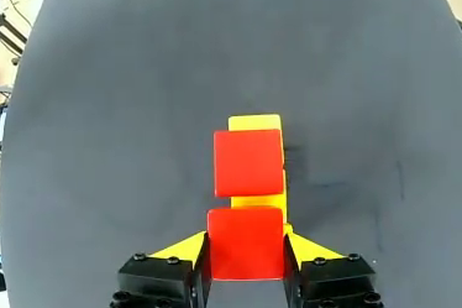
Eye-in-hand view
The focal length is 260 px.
Can I get the width of the placed red cube at (250, 163)? Round it.
3 cm
Tell me the distance from the viewpoint to the placed red cube at (250, 163). Round it.
11 cm
